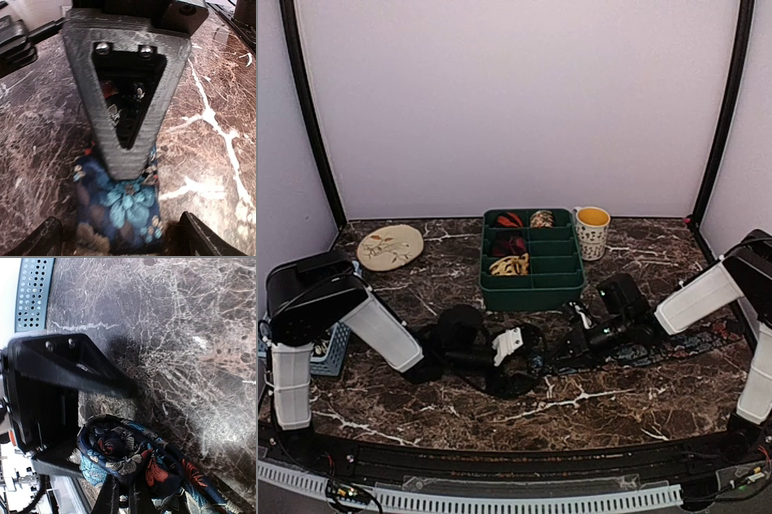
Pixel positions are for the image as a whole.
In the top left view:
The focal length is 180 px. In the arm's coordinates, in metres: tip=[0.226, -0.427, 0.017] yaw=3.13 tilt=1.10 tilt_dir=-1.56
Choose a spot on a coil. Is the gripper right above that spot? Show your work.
Coil: at (119, 205)
Spot straight below the gripper: (121, 225)
Offset right in the picture ≈ 0.000 m
Offset up in the picture ≈ 0.004 m
Picture right, in the arm's axes = (cos(yaw), sin(yaw)) = (cos(3.13), sin(3.13)) = (-1.000, 0.012)
Picture up, in the arm's axes = (-sin(yaw), cos(yaw)) = (-0.012, -1.000)
Move = offset right * picture right + offset up * picture up = 0.000 * (-1.000, 0.012) + 0.004 * (-0.012, -1.000) = (0.000, -0.004) m
New position = tip + move = (0.226, -0.427) + (0.000, -0.004) = (0.226, -0.431) m
Length of the move = sqrt(0.000^2 + (-0.004)^2) = 0.004 m
Lined up (within 0.02 m)? 0.004 < 0.02, so yes
